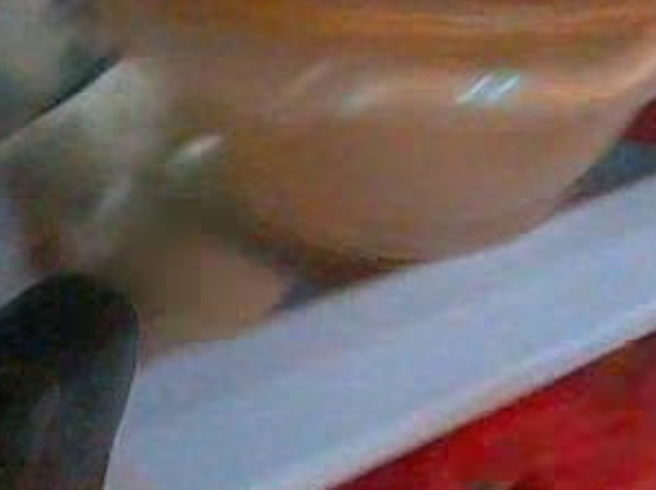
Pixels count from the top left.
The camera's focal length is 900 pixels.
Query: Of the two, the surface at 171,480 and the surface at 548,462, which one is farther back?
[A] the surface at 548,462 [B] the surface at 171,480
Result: A
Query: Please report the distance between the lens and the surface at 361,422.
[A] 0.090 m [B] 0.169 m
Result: B
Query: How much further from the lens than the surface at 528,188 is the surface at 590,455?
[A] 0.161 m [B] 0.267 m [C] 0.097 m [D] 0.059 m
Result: A
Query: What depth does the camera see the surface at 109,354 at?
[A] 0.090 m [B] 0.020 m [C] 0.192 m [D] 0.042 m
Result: A
